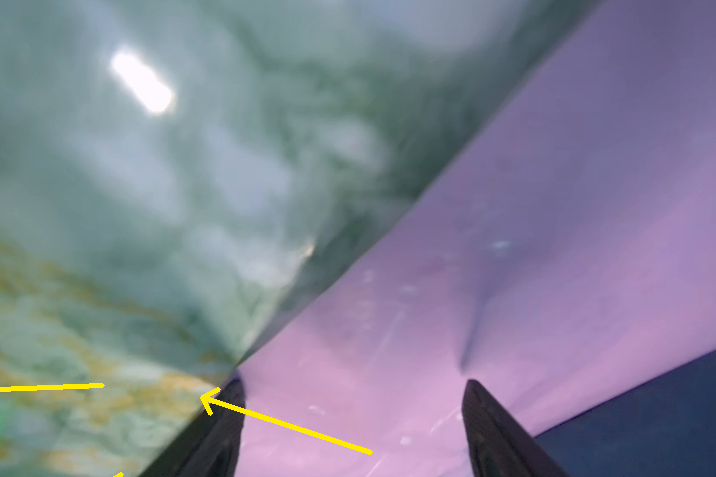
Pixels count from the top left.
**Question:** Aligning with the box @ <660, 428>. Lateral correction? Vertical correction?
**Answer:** 15.4 cm to the right and 6.2 cm down

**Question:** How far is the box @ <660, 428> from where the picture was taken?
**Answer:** 14.5 cm

